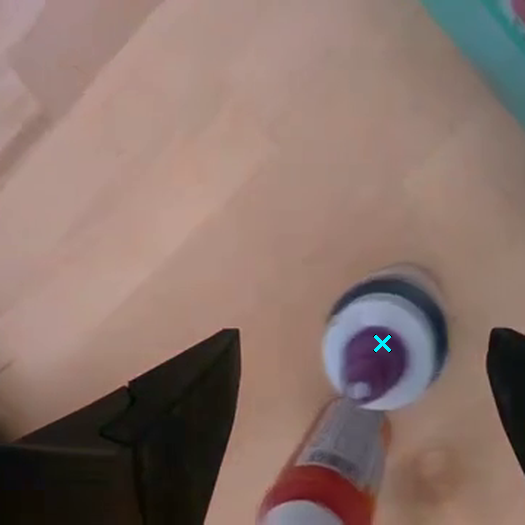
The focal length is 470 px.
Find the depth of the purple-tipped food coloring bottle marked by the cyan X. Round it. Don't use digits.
thirteen centimetres
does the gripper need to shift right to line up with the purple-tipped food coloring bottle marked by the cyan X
yes
